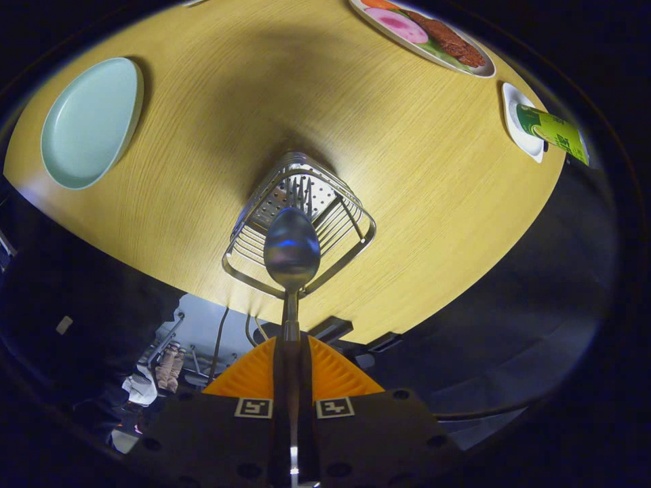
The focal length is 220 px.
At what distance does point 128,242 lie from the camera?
223mm

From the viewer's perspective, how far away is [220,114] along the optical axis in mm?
160

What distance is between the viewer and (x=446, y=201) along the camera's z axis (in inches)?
9.84

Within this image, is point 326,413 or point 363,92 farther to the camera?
point 363,92

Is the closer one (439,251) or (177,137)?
(177,137)

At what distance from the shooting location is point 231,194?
0.214m

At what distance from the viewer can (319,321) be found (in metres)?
0.357

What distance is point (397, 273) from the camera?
0.312m

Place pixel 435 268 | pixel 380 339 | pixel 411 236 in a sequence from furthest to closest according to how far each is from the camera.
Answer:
pixel 380 339
pixel 435 268
pixel 411 236

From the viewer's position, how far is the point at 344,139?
0.196 metres

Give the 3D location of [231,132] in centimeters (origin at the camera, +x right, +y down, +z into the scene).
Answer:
(-8.5, -12.5, 17.4)

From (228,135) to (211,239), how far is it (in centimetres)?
14.2

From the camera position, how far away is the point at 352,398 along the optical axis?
0.063 meters

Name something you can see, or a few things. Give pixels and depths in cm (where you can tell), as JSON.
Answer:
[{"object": "pale green plate", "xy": [90, 125]}, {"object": "wooden table", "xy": [208, 102], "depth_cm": 14.8}, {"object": "green packet", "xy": [554, 132]}, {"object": "wire holder", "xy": [344, 234]}, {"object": "small white dish", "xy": [517, 125]}]

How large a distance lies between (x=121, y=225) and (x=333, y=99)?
31.3 cm

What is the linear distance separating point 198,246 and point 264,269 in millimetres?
93

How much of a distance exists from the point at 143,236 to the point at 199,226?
0.095 metres

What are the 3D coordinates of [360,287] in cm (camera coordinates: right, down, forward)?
(5.2, 7.1, 31.7)
